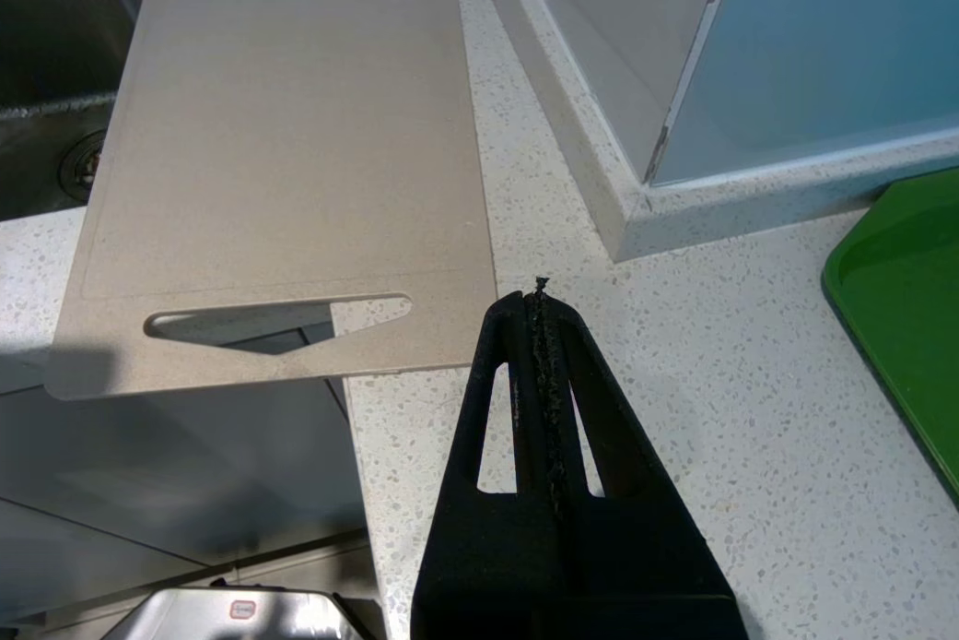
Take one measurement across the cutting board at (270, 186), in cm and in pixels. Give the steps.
True span: about 24.8 cm
Endpoints: (91, 202), (479, 169)
Apparent span = sqrt((479 - 91)^2 + (202 - 169)^2) = 389 px
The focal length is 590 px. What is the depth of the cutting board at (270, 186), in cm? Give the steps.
Distance from the camera = focal length * true span / apparent span = 590 * 24.8 / 389 = 37.6 cm
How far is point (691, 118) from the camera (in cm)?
28.3
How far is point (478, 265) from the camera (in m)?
0.350
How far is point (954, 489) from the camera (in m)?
0.285
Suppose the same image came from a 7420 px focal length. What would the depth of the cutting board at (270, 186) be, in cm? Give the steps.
Distance from the camera = focal length * true span / apparent span = 7420 * 24.8 / 389 = 473.0 cm
